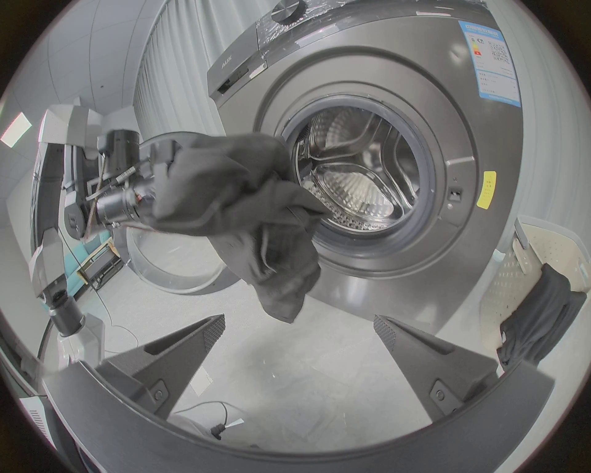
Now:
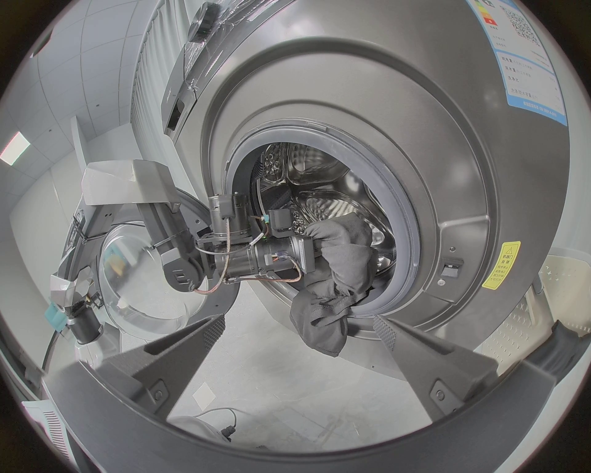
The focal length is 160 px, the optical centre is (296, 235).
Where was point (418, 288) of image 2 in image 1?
[434, 214]
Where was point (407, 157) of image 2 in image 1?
[425, 121]
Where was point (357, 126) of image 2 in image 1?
[398, 101]
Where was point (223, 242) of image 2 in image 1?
moved
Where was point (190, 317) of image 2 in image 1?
[217, 274]
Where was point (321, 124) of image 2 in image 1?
[376, 97]
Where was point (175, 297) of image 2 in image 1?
[204, 252]
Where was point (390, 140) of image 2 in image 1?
[416, 111]
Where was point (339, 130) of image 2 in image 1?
[387, 102]
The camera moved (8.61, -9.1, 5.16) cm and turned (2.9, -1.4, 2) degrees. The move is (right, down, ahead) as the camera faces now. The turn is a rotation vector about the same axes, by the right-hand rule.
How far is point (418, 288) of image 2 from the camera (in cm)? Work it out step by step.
In image 1: (434, 214)
Lens distortion: too large to triangulate
Estimated depth ≈ 14.7 cm
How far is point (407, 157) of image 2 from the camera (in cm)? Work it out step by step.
In image 1: (425, 121)
Lens distortion: too large to triangulate
Estimated depth ≈ 9.6 cm
